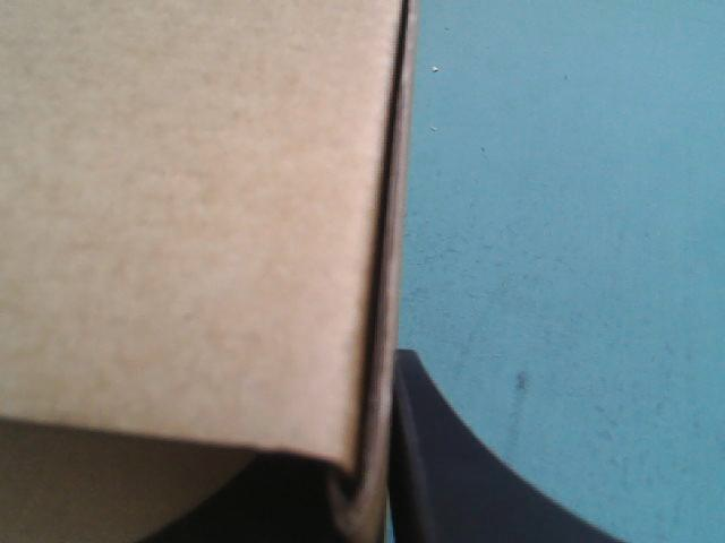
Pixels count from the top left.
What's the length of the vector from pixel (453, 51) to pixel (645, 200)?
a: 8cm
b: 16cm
b
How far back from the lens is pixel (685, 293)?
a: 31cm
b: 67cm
a
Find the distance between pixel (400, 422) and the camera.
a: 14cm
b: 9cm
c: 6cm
b
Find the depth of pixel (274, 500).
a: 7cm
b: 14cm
a
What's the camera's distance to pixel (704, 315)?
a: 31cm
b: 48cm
a
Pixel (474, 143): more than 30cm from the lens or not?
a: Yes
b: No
a
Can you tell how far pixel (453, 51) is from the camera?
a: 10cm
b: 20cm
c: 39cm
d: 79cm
c
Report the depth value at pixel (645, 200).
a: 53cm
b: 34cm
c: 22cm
b
